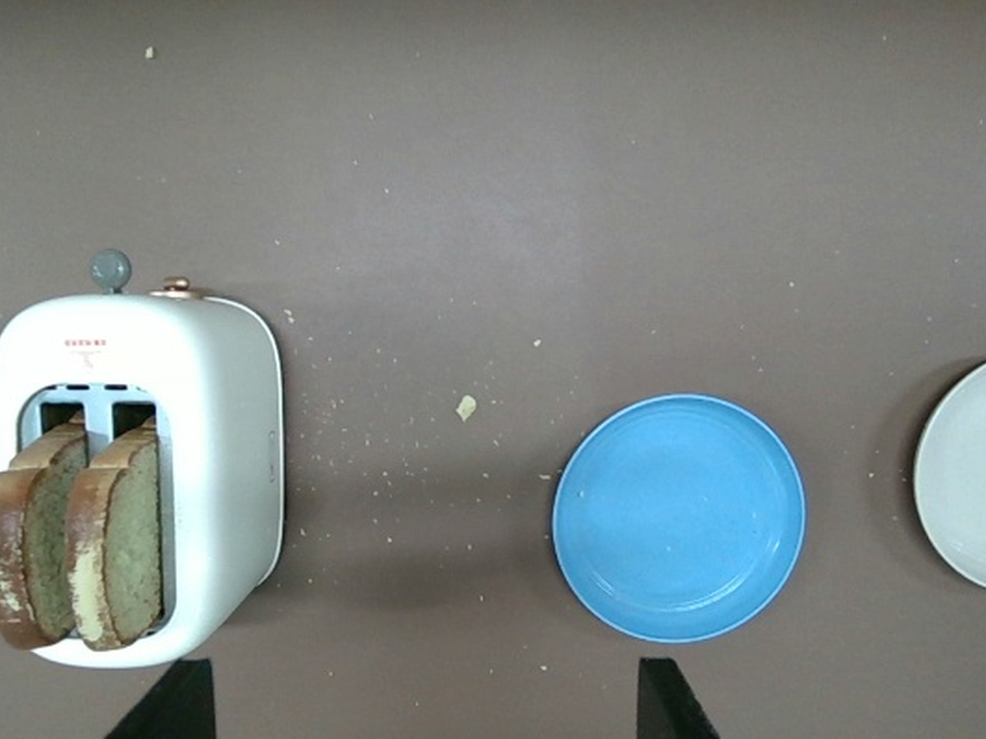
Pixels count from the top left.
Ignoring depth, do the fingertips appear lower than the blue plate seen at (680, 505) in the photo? yes
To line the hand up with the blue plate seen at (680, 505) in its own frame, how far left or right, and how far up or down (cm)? right: 17.5 cm; down: 5.7 cm
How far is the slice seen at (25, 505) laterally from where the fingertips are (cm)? left: 20.9 cm
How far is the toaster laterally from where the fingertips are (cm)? left: 15.8 cm
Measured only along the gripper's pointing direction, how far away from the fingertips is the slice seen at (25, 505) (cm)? 18.5 cm
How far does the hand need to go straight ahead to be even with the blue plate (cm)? 40.8 cm
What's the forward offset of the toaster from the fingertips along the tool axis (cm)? 24.9 cm
